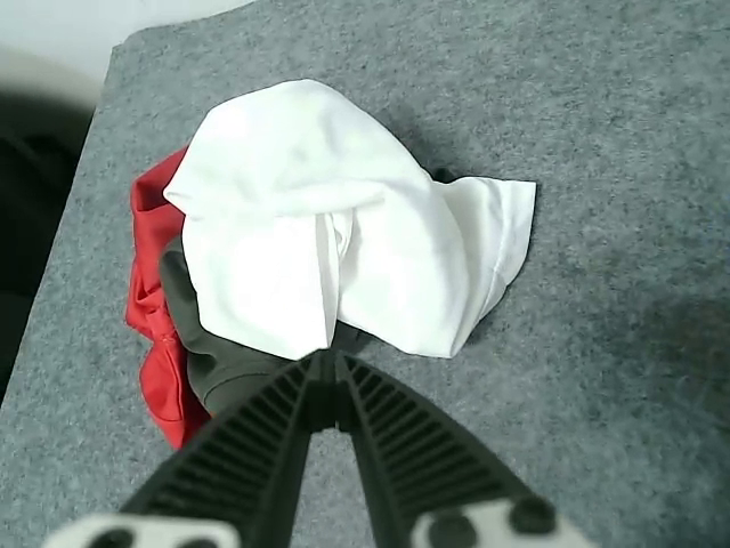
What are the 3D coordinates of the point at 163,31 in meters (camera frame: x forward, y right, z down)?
(0.550, -0.212, -0.259)

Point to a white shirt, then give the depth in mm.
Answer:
[341, 244], 268 mm

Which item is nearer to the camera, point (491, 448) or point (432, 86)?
point (491, 448)

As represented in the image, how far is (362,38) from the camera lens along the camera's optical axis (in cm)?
42.8

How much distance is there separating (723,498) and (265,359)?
22.6 cm

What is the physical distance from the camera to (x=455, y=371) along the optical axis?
29.6 centimetres

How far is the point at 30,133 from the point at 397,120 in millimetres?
615

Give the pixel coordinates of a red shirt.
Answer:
(154,309)

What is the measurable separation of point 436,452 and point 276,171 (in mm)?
199

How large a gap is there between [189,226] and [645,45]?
0.301 metres

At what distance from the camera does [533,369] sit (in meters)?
0.280

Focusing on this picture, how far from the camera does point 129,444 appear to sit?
36.9 cm

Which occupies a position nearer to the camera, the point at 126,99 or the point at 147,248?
the point at 147,248

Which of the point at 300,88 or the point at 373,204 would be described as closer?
the point at 373,204

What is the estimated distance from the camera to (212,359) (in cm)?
28.0

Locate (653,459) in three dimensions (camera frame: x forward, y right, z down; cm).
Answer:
(24.5, 13.7, 8.7)

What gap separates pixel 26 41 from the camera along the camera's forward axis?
1.942ft

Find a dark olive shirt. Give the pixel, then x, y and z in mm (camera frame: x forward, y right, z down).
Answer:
[221,364], at (268, -74, 47)

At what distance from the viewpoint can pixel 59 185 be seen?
56.5 centimetres

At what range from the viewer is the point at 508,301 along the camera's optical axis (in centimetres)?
29.9
